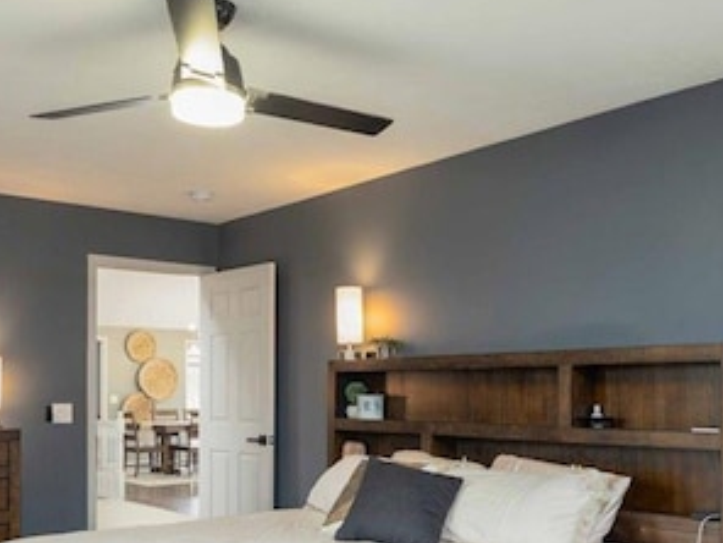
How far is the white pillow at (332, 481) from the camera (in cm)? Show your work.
Opposite edges: (353, 454), (313, 510)
True size ~ 33.0 cm
Size in pixels = sqrt((353 - 313)**2 + (510 - 454)**2) = 69 px
Focal length ~ 860 px
Distance from the camera = focal length * true size / size in pixels = 860 * 33.0 / 69 = 411.3 cm
